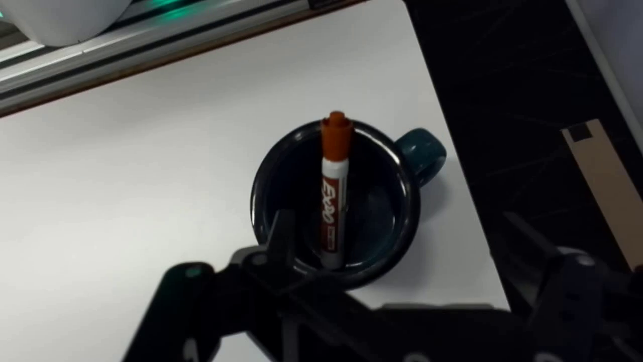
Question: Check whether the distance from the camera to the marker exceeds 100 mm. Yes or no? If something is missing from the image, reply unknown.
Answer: yes

